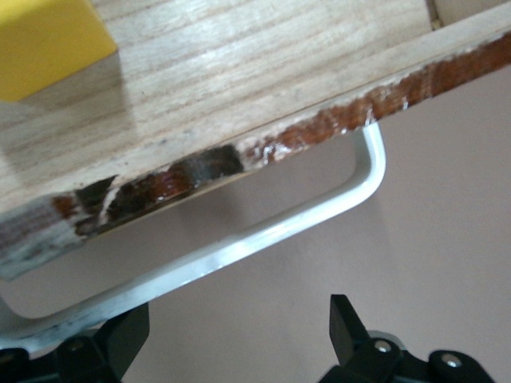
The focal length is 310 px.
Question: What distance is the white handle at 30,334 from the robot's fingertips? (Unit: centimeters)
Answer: approximately 9.1 centimeters

